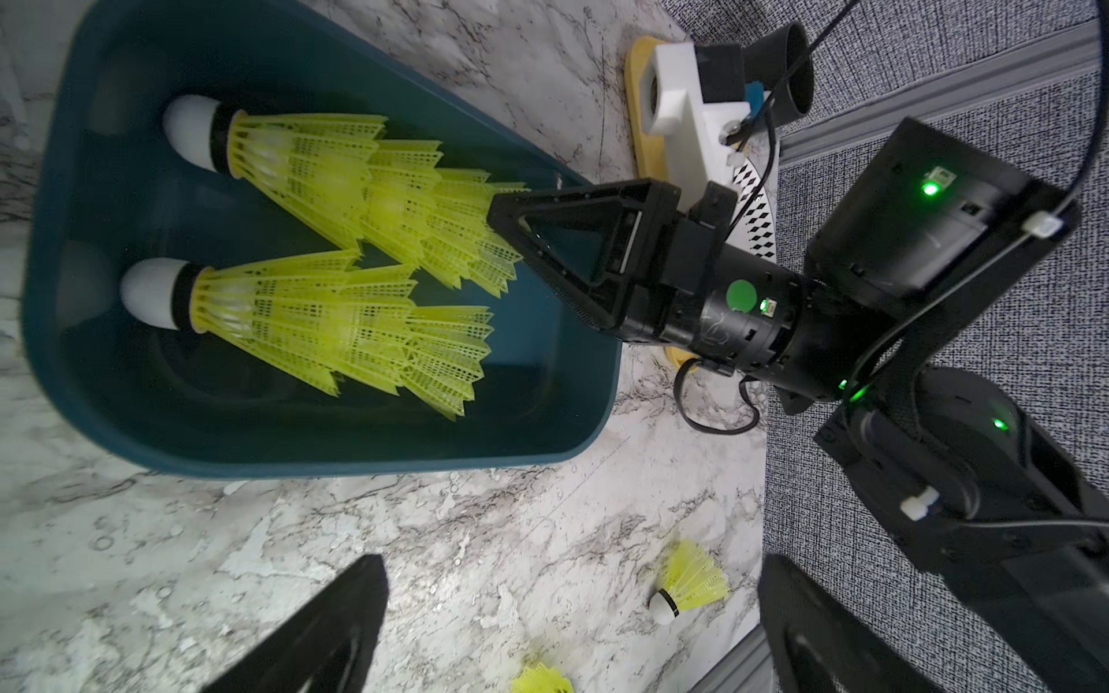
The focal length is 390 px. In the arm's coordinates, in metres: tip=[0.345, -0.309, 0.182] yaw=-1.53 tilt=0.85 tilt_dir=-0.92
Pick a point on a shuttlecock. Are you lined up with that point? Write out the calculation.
Shuttlecock: at (691, 581)
Spot straight below the gripper: (406, 473)
Gap right in the image ≈ 0.291 m
Gap up in the image ≈ -0.171 m
Image right, in the arm's axes = (cos(yaw), sin(yaw)) = (cos(-1.53), sin(-1.53)) = (0.041, -0.999)
Image up, in the arm's axes = (-sin(yaw), cos(yaw)) = (0.999, 0.041)
Move = gap right × image right + gap up × image up = 0.291 × (0.041, -0.999) + (-0.171) × (0.999, 0.041) = (-0.159, -0.298) m
Goal = tip + move = (0.345, -0.309) + (-0.159, -0.298) = (0.186, -0.607) m
Distance to move = √((-0.159)² + (-0.298)²) = 0.338 m
Lined up (within 0.02 m)? 0.338 ≥ 0.02, so no
